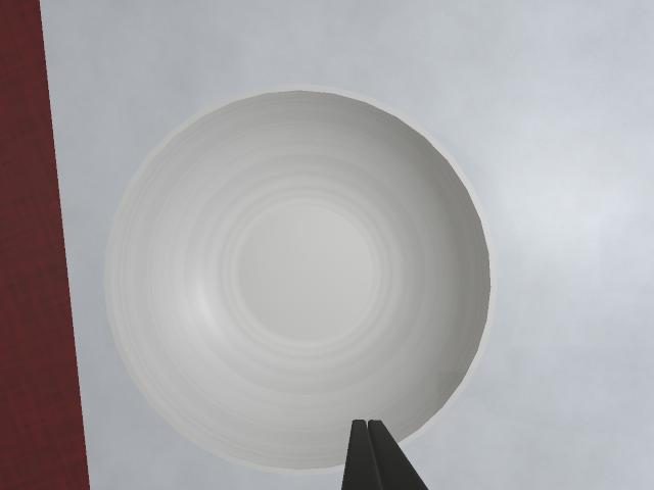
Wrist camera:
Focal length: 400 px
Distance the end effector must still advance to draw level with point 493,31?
approximately 10.1 centimeters
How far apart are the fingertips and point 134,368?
approximately 12.1 centimeters
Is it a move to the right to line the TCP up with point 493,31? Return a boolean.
true
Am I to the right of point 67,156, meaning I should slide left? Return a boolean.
true
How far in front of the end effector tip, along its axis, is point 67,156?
approximately 10.2 centimeters
